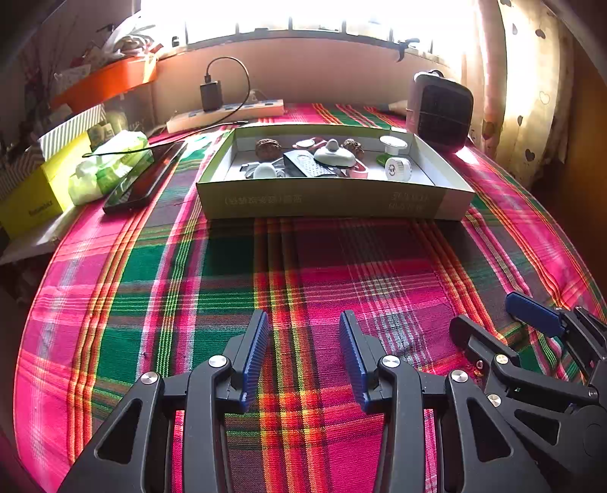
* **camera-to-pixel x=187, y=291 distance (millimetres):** 139
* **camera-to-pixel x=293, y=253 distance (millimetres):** 161
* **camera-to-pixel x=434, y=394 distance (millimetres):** 61
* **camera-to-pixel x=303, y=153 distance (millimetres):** 221
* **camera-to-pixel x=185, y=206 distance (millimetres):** 200
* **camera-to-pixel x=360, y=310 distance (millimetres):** 132
